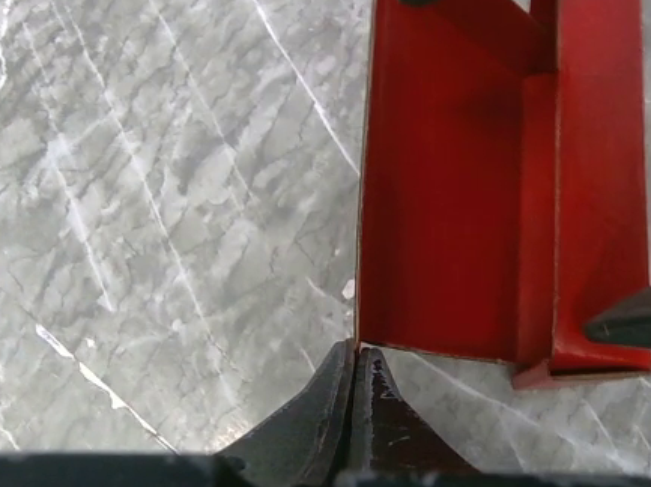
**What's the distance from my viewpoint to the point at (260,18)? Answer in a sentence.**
The camera sees the point at (260,18) at a depth of 26.5 centimeters.

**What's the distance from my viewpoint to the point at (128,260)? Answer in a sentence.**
The camera sees the point at (128,260) at a depth of 23.1 centimeters.

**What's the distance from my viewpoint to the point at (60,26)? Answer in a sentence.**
The camera sees the point at (60,26) at a depth of 27.0 centimeters.

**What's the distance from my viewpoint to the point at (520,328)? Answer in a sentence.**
The camera sees the point at (520,328) at a depth of 20.0 centimeters.

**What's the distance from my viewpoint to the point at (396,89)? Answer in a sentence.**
The camera sees the point at (396,89) at a depth of 19.0 centimeters.

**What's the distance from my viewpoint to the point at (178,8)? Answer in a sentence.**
The camera sees the point at (178,8) at a depth of 27.0 centimeters.

